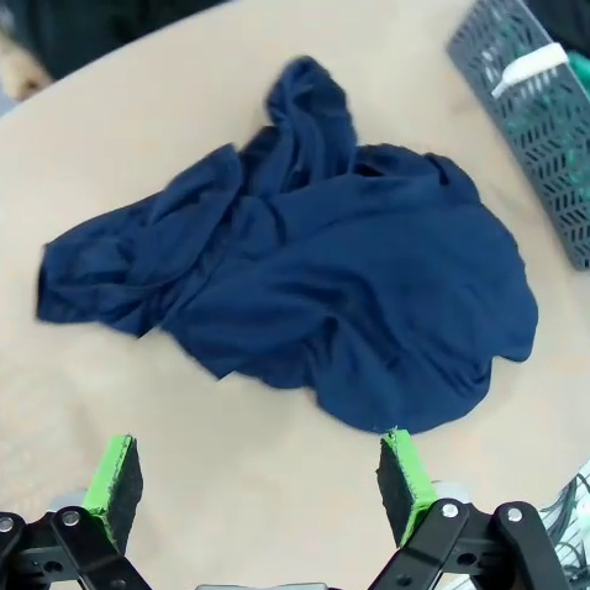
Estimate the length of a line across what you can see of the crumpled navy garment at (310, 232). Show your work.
Real size ≈ 21.4 cm
Edge pixels: (260, 380), (350, 116)
Size in the image = √((350 − 260)² + (380 − 116)²) = 279 px
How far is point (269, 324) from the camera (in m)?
0.291
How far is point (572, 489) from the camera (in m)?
0.489
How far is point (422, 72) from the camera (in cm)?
36.8
